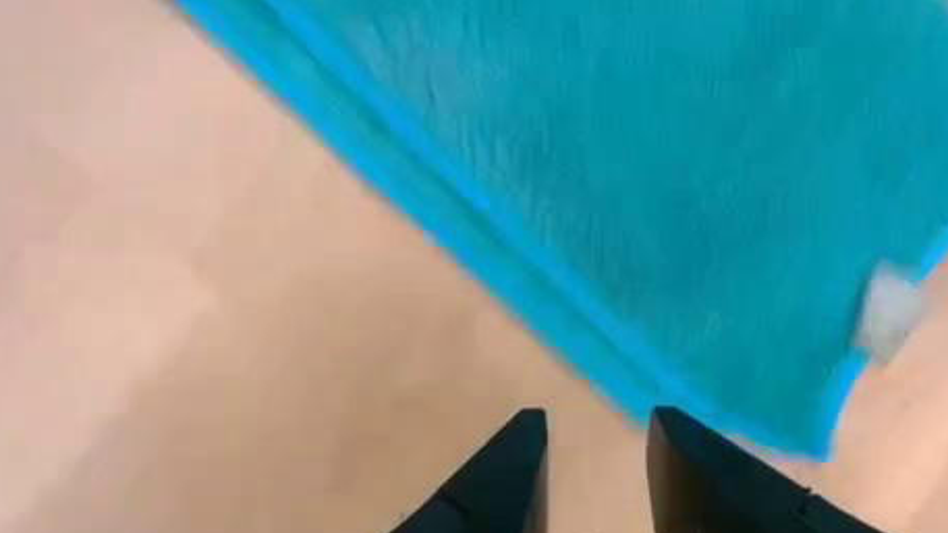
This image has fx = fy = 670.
camera-to-small white tag near (x=893, y=299) distance	0.195 m
depth reading for the teal towel near (x=681, y=131)	0.174 m
the small white tag near (x=893, y=299) len	0.026 m
